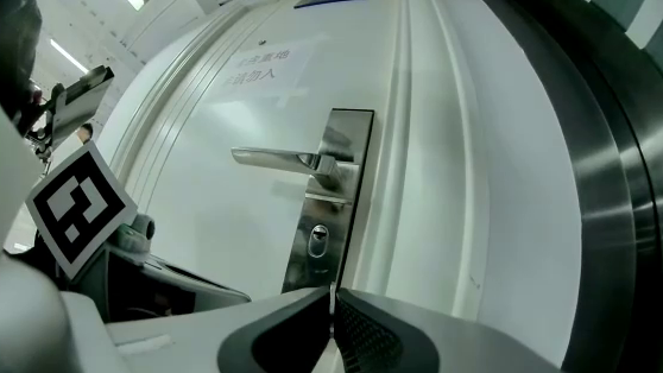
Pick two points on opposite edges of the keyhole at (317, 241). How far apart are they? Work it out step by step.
True size ≈ 3.8 cm
Edges: (316, 257), (320, 225)
Size in pixels = √((320 - 316)² + (257 - 225)²) = 32 px
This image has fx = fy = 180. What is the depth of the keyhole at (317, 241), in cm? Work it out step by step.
Depth = focal length × true size / size in pixels = 180 × 3.8 / 32 = 21.4 cm
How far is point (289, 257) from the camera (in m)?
0.221
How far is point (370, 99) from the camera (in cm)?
27.3
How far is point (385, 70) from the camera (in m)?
0.289
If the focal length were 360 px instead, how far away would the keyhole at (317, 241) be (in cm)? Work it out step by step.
Depth = focal length × true size / size in pixels = 360 × 3.8 / 32 = 42.8 cm
